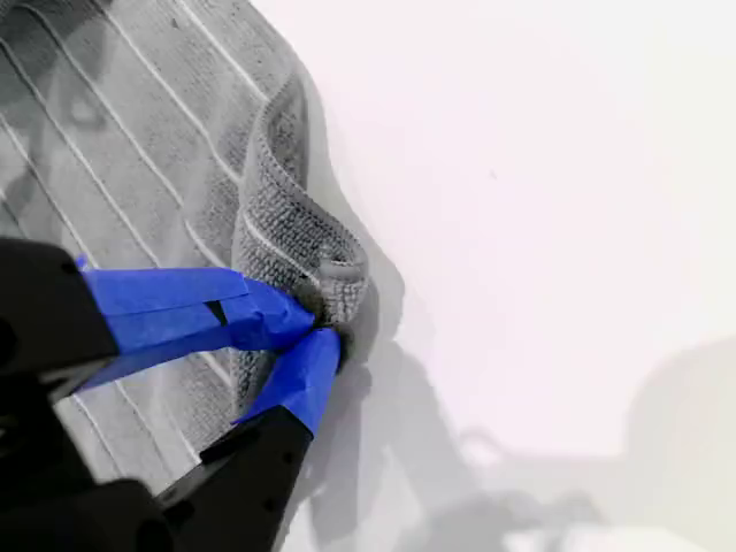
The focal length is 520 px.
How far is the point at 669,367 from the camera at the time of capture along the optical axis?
0.407ft

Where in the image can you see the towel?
(114, 150)

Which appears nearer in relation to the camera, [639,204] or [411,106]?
[639,204]

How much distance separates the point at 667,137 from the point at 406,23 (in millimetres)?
76

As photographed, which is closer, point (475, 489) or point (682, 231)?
point (682, 231)

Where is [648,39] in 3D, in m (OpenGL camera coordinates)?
(0.063, 0.054, -0.120)

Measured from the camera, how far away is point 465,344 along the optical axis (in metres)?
0.15

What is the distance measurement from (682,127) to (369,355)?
0.10 meters

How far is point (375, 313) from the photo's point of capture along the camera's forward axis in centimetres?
16.4

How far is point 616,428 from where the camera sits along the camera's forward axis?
13.1cm

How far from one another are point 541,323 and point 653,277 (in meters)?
0.03

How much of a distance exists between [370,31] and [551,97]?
0.06 m

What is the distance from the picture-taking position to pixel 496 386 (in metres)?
0.14

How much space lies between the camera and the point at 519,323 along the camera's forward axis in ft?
0.46

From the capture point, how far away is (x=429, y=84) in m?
0.15

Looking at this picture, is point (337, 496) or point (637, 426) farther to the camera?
point (337, 496)

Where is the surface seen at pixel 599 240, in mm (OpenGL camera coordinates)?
(56, 9, -129)

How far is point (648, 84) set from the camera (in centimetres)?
12.1
